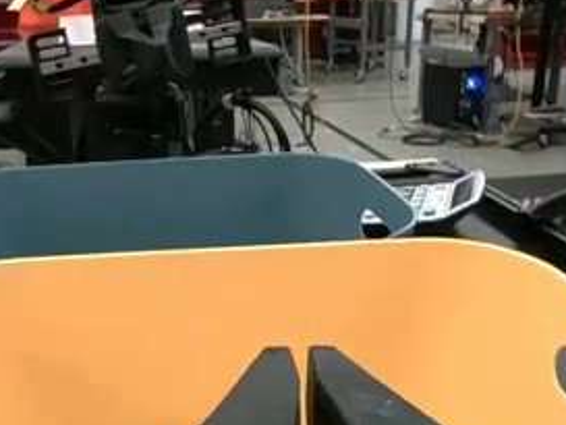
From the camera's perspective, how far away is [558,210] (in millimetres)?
693

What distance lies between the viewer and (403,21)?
4.390 meters

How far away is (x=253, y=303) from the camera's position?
32.0 cm

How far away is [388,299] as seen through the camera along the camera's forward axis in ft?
1.081

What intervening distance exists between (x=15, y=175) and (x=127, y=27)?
0.564 ft

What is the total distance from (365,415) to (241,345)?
25.1 centimetres

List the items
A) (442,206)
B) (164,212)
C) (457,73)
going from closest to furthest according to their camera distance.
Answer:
(164,212), (442,206), (457,73)

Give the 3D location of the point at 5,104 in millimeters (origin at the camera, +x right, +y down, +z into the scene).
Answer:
(-424, -164, 1001)

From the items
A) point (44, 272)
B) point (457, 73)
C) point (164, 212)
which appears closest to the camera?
point (44, 272)

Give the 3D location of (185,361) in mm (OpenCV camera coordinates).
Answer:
(-48, 73, 320)

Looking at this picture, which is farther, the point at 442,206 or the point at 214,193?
the point at 442,206

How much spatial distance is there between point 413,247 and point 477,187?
38.7 cm

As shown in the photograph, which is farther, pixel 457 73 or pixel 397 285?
pixel 457 73

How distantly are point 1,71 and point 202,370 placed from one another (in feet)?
2.790

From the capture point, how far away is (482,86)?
12.389ft

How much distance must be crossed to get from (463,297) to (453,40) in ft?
13.299

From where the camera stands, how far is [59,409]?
31.2cm

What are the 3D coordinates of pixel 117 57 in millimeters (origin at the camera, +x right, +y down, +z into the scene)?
(-136, -126, 548)

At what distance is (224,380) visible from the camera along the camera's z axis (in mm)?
326

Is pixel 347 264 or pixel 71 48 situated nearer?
pixel 347 264

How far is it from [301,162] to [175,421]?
9.34 inches

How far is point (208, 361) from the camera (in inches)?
12.69

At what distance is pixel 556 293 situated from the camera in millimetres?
277
